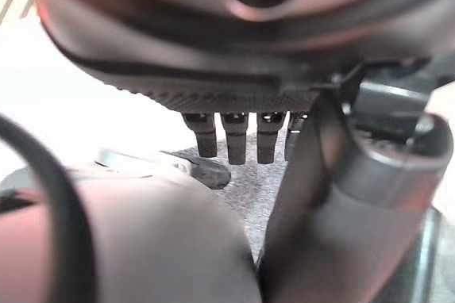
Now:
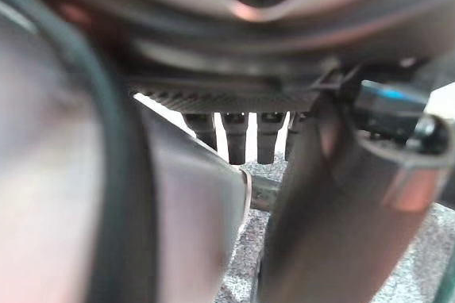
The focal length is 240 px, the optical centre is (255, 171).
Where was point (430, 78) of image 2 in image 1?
on the gripper
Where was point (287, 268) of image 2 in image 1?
on the gripper
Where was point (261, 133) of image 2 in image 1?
on the gripper
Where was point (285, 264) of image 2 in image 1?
on the gripper
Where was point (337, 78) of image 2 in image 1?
on the gripper
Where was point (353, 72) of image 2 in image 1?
on the gripper
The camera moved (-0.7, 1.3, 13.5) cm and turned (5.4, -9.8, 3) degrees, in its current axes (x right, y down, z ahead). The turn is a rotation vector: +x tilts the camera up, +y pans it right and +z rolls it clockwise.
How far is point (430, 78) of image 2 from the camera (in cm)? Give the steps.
Same point in image 1: it moves with the camera, so can't triangulate
Estimated depth ≈ 5.8 cm
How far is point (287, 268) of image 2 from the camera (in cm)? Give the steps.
Same point in image 1: it moves with the camera, so can't triangulate
Estimated depth ≈ 7.5 cm
